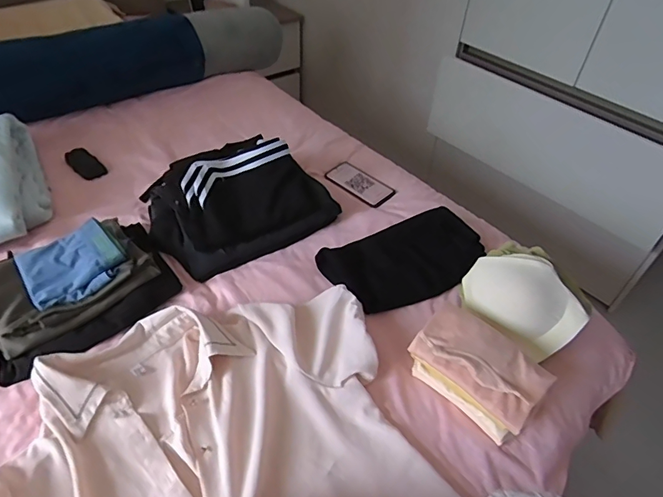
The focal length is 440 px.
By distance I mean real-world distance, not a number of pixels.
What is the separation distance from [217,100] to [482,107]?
2.690ft

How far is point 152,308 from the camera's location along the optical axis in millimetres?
761

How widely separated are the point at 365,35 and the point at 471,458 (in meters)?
1.747

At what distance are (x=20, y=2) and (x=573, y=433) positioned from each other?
195.1 cm

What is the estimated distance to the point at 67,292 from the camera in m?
0.707

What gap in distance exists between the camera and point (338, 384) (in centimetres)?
65.1

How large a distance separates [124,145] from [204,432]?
778 millimetres

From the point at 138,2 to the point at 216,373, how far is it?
158.2 cm

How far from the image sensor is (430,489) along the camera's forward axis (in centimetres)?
55.5

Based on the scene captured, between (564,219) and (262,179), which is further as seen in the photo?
(564,219)

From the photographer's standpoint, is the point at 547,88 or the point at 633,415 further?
the point at 633,415

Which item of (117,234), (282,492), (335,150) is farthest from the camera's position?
(335,150)

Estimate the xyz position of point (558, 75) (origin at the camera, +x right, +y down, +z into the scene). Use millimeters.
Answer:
(774, -590, 1473)

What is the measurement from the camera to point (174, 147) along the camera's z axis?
1105 mm

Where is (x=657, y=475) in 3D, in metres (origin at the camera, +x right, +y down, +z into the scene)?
(1.089, 0.758, 1.426)

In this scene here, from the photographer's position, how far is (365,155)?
1.109 metres

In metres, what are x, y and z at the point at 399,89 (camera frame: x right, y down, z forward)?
(0.276, -0.641, 1.778)

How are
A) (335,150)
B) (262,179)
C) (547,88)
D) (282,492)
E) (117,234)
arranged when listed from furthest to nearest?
(547,88) > (335,150) > (262,179) > (117,234) > (282,492)

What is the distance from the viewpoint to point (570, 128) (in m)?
1.181

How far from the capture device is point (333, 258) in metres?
0.818

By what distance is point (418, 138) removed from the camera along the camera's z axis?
1711mm

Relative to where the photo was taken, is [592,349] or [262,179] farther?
[262,179]

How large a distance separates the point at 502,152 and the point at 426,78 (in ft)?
1.424
